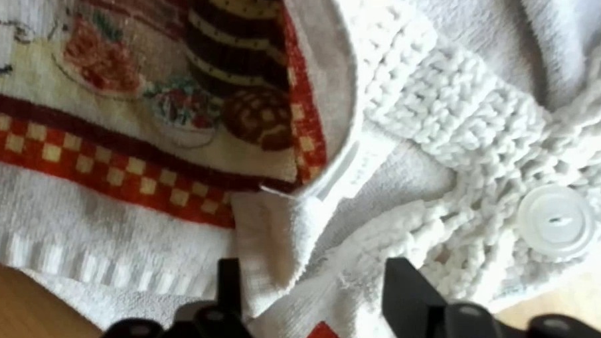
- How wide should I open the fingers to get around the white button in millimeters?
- Roughly 38 mm.
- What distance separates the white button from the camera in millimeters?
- Roughly 225 mm.
